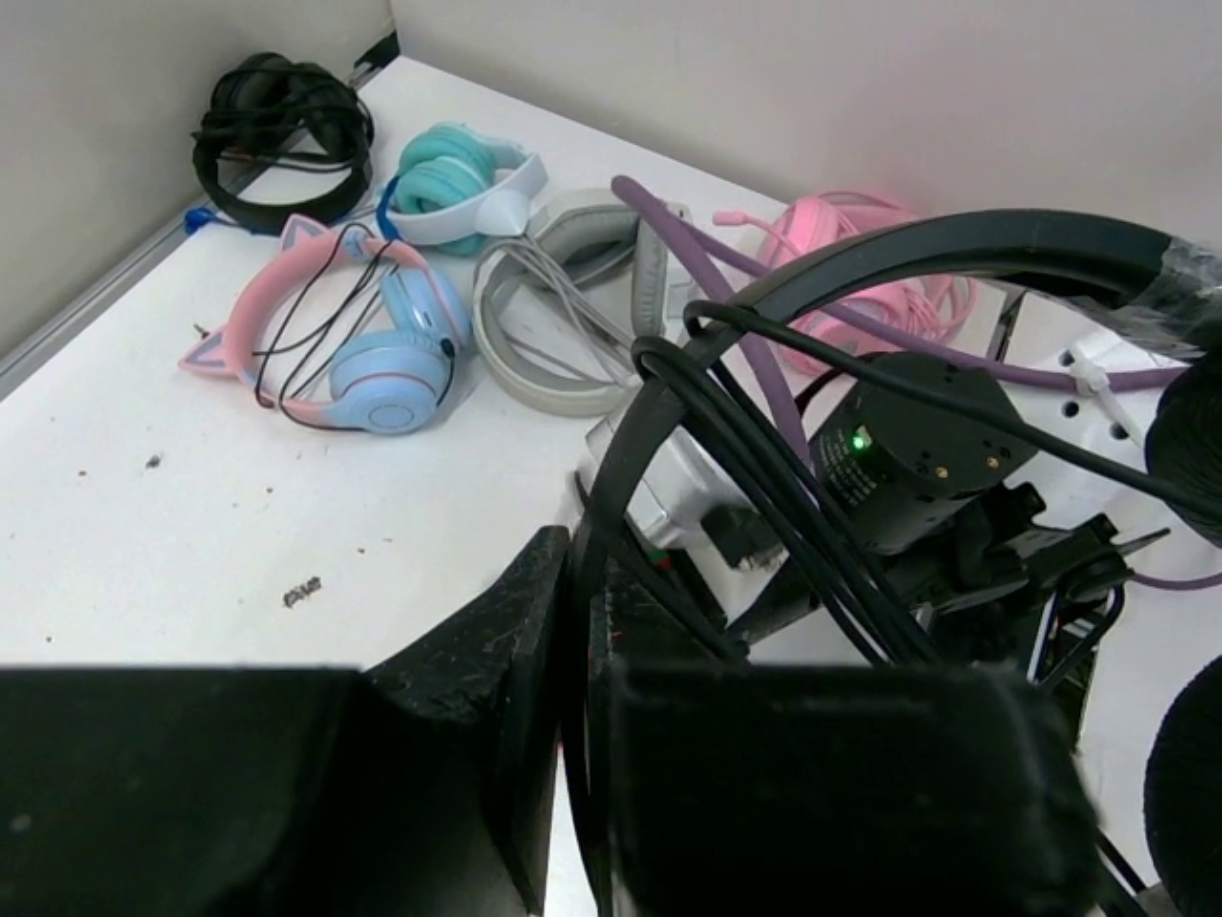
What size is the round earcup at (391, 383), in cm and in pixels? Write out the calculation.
Real size ~ 8.4 cm
Endpoints: (331, 383), (447, 383)
Size in pixels = 447 - 331 = 116 px
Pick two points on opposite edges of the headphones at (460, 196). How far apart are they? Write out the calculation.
Real size ~ 10.8 cm
Endpoints: (443, 250), (481, 136)
Size in pixels = sqrt((481 - 443)**2 + (250 - 136)**2) = 120 px
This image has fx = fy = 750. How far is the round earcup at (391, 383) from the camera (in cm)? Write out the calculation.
Distance = focal length * real size / size in pixels = 750 * 8.4 / 116 = 54.3 cm
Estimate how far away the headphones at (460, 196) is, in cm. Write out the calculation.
Distance = focal length * real size / size in pixels = 750 * 10.8 / 120 = 67.5 cm
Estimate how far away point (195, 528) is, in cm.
55.1
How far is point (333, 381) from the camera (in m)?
0.556
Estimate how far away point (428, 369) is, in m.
0.555
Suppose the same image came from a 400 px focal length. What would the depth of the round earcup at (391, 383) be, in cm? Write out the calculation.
Distance = focal length * real size / size in pixels = 400 * 8.4 / 116 = 29.0 cm
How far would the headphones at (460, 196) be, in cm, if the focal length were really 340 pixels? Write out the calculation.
Distance = focal length * real size / size in pixels = 340 * 10.8 / 120 = 30.6 cm
